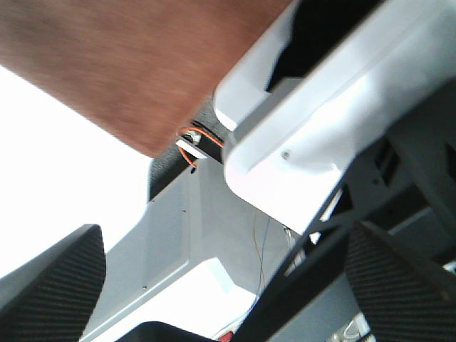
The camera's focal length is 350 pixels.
the towel near (x=136, y=64) up/down offset (gripper frame) - 5.3 cm up
the towel near (x=136, y=64) L/R of the gripper - left
fingers to the towel near (x=136, y=64) forward along the gripper's axis - 7.1 cm
